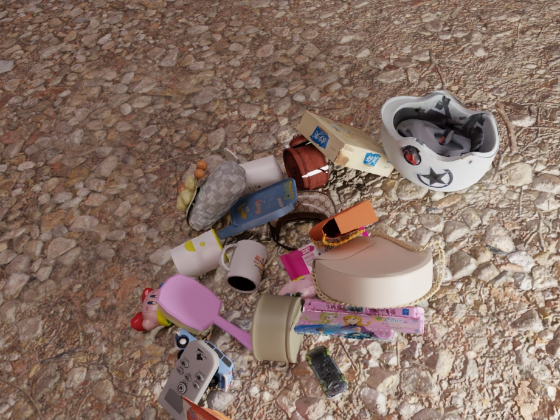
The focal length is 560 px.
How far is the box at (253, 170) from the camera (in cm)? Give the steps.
Opposite edges: (225, 148), (247, 194)
True size ≈ 12.6 cm
Size in pixels = √((247 - 225)² + (194 - 148)²) = 51 px
Depth = focal length · true size / size in pixels = 560 · 12.6 / 51 = 138.4 cm
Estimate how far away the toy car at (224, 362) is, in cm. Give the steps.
Opposite edges: (175, 333), (231, 383)
True size ≈ 14.6 cm
Size in pixels = √((231 - 175)² + (383 - 333)²) = 75 px
Depth = focal length · true size / size in pixels = 560 · 14.6 / 75 = 109.0 cm
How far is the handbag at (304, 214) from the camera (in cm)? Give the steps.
Opposite edges: (274, 241), (326, 193)
True size ≈ 16.2 cm
Size in pixels = √((326 - 274)² + (241 - 193)²) = 71 px
Depth = focal length · true size / size in pixels = 560 · 16.2 / 71 = 127.8 cm
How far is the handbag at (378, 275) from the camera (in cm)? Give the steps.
Opposite edges: (313, 264), (442, 278)
True size ≈ 25.0 cm
Size in pixels = √((442 - 313)² + (278 - 264)²) = 130 px
Depth = focal length · true size / size in pixels = 560 · 25.0 / 130 = 107.7 cm
